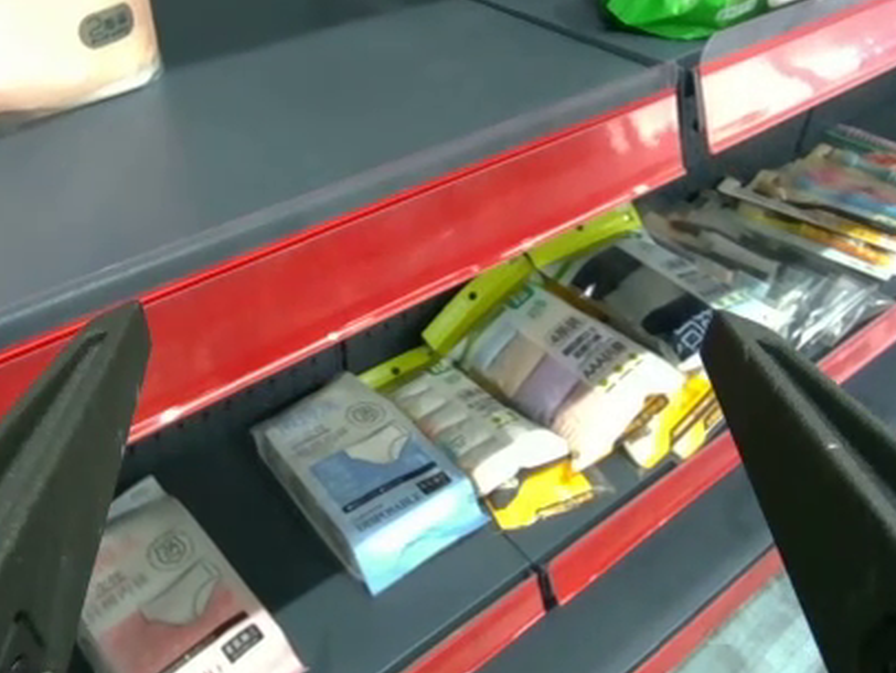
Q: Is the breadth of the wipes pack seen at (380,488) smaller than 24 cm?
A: Yes.
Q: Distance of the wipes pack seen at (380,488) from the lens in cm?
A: 62.8 cm.
